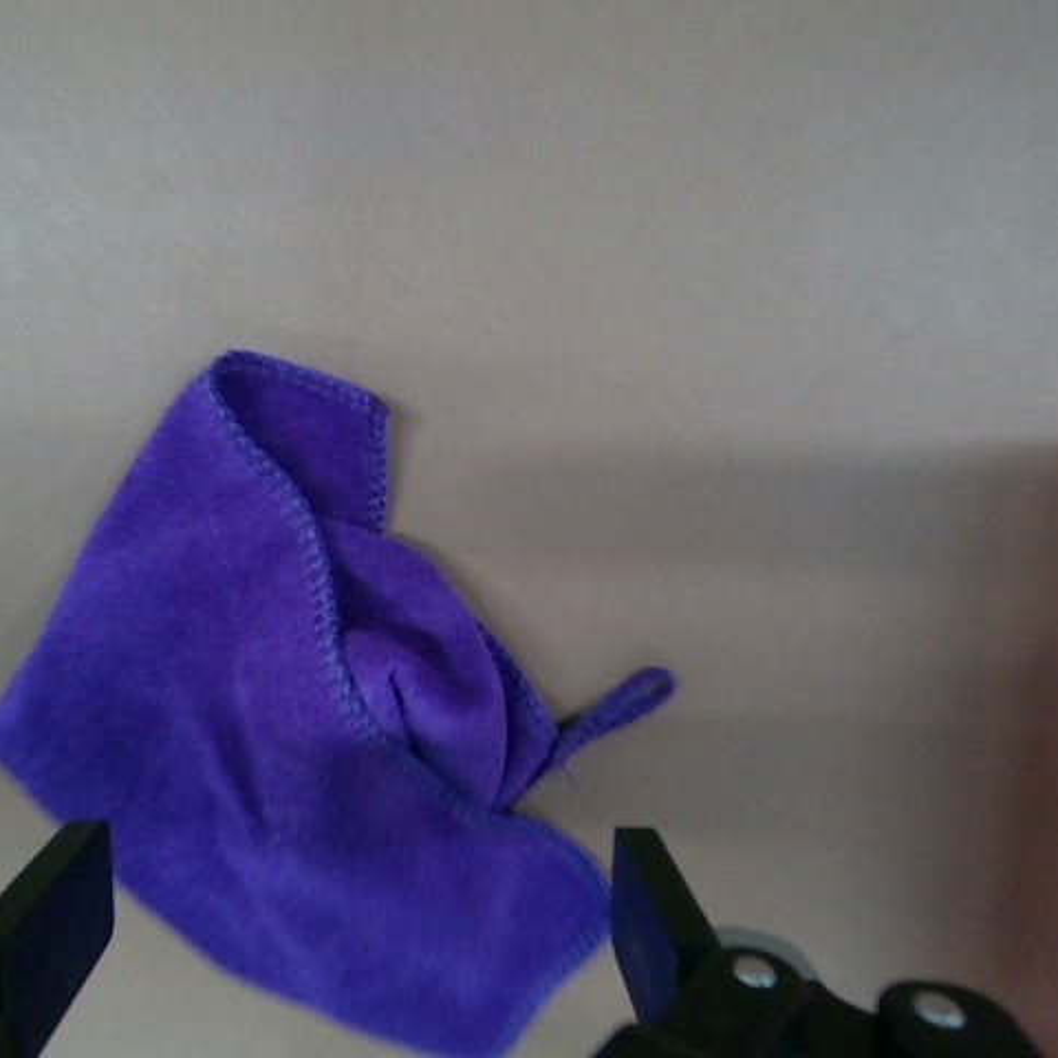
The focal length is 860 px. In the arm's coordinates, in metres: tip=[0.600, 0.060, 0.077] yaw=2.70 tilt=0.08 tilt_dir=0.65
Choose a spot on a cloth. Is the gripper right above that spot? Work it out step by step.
Cloth: pixel (256, 684)
Where the gripper would land: (389, 731)
Gap right in the image ≈ -0.035 m
Gap up in the image ≈ 0.009 m
Image right, in the arm's axes = (cos(yaw), sin(yaw)) = (cos(2.70), sin(2.70)) = (-0.904, 0.427)
Image up, in the arm's axes = (-sin(yaw), cos(yaw)) = (-0.427, -0.904)
Move = gap right × image right + gap up × image up = -0.035 × (-0.904, 0.427) + 0.009 × (-0.427, -0.904) = (0.028, -0.023) m
Target = tip + move = (0.600, 0.060) + (0.028, -0.023) = (0.628, 0.037) m
Distance to move = √(0.028² + (-0.023)²) = 0.036 m
Lined up (within 0.02 m)? 0.036 ≥ 0.02, so no
